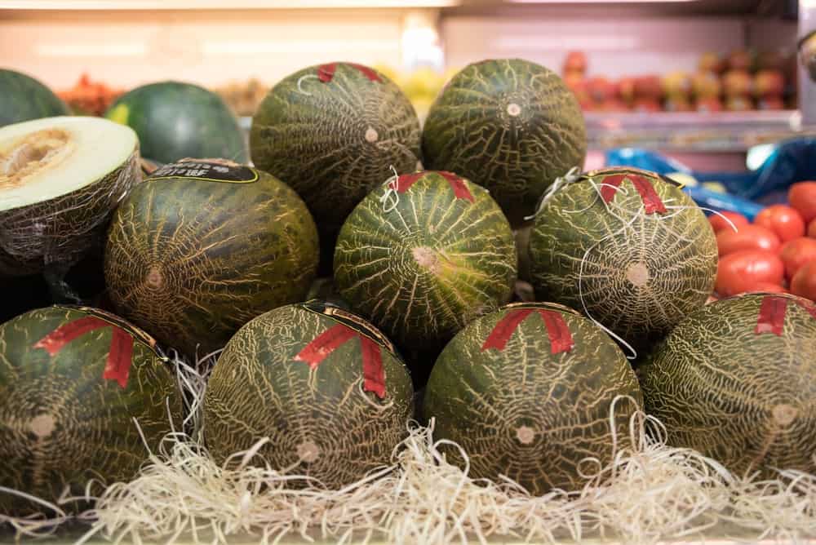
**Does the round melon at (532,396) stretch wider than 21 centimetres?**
no

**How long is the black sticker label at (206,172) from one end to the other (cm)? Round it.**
9 centimetres

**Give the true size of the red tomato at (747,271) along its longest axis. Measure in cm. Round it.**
7 centimetres

